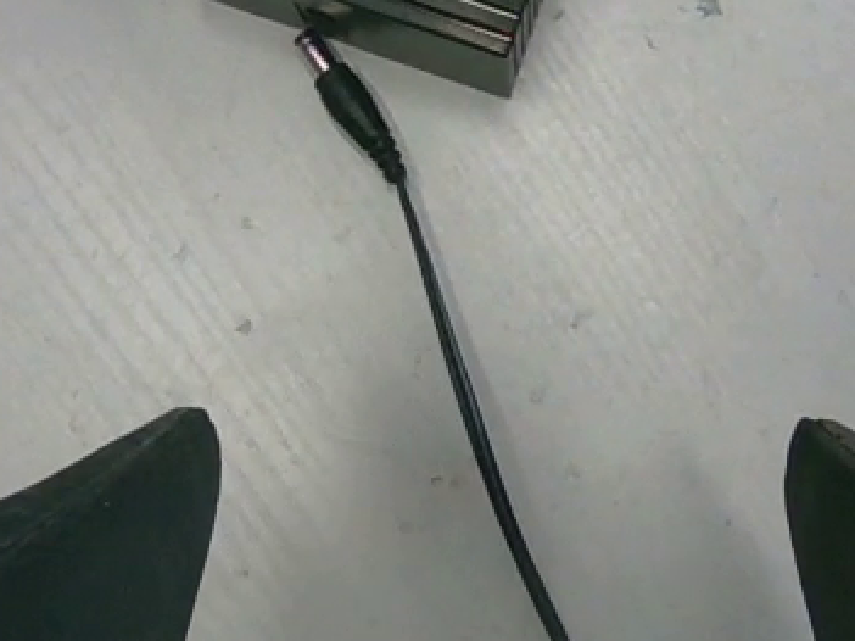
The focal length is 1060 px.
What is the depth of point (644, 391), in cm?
21.2
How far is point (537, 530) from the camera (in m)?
0.211
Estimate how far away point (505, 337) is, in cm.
21.2
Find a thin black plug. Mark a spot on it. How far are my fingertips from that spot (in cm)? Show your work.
Where the fingertips would meet: at (499, 440), depth ~ 14.9 cm
Thin black plug: at (351, 106), depth ~ 20.8 cm
Ahead = object depth - fingertip depth = 20.8 - 14.9 = 5.9 cm
Right of the fingertips ~ -3.0 cm
Down from the fingertips ~ -5.8 cm
Total distance = sqrt(ahead**2 + right**2 + down**2) = sqrt(5.9**2 + (-3.0)**2 + (-5.8)**2) = 8.8 cm
